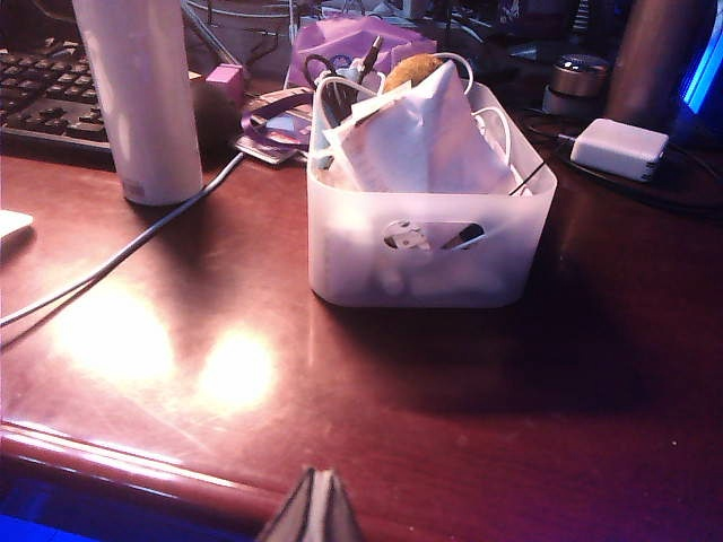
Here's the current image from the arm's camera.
**Question:** closer one? the spot at column 638, row 512 / the glossy reddish-brown wooden table located at column 227, row 372
**Answer:** spot at column 638, row 512

**Question:** closer one? the spot at column 186, row 112 / the spot at column 416, row 400
**Answer:** spot at column 416, row 400

**Question:** closer one? the spot at column 625, row 271 / the spot at column 658, row 370
**Answer:** spot at column 658, row 370

**Question:** closer one? the spot at column 445, row 32 / the spot at column 156, row 338
**Answer:** spot at column 156, row 338

**Question:** Between the glossy reddish-brown wooden table located at column 227, row 372 and the spot at column 186, row 112, what's the distance? Use inches.
**Answer:** 9

**Question:** If I drew a straight line from the spot at column 658, row 370 to the spot at column 638, row 512, how long would it be? Use inches.
**Answer:** 4

